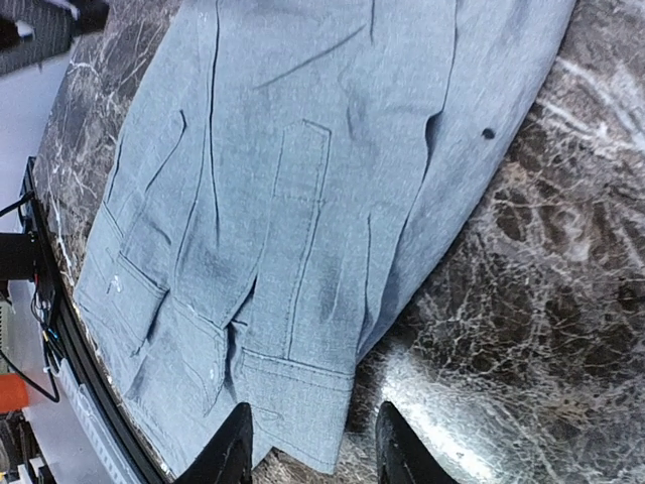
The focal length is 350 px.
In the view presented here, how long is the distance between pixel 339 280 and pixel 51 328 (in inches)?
16.13

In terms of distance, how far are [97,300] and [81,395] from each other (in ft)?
0.458

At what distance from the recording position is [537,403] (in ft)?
0.338

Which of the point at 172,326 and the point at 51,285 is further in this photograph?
the point at 51,285

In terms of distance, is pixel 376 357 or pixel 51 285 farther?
pixel 51 285

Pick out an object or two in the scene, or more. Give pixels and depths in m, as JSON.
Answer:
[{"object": "sleeve cuff", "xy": [302, 388], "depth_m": 0.126}]

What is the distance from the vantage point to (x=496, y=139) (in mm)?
110

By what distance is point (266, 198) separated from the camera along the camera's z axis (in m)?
0.162

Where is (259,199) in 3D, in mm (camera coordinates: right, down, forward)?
(-26, -21, 164)

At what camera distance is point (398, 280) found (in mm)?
124

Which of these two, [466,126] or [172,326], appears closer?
[466,126]

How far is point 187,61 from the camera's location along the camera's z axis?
0.196m

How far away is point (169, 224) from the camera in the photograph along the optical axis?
0.198 metres

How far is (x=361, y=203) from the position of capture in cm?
13.9

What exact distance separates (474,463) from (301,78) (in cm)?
19.0

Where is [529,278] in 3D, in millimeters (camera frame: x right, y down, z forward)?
(79, 13, 108)

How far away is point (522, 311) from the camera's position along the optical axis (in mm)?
109

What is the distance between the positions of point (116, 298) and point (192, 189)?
0.380 feet
